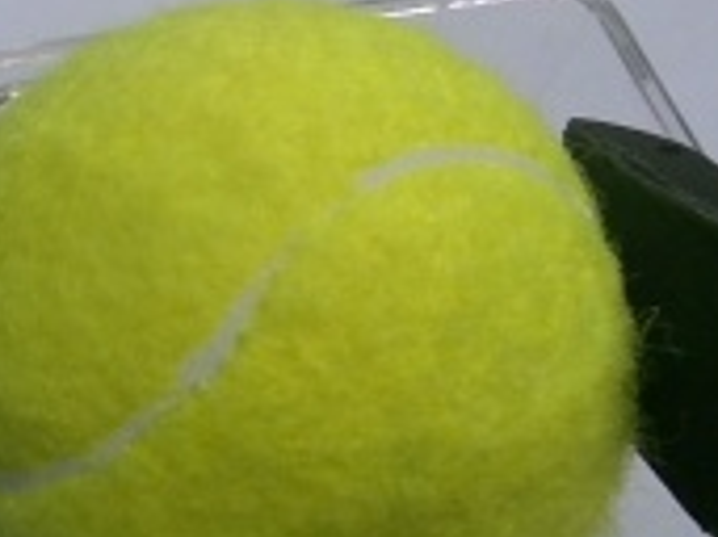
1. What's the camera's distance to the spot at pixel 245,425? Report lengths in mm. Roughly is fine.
Depth: 70 mm.
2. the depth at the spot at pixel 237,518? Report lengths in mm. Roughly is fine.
Roughly 71 mm from the viewpoint.
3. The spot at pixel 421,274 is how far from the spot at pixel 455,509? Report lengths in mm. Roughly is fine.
Straight line: 19 mm.
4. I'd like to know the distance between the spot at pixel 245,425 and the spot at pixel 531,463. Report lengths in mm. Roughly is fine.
roughly 24 mm
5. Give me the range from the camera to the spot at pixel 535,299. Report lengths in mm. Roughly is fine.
Depth: 79 mm.
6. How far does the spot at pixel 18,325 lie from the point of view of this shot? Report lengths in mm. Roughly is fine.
75 mm from the camera.
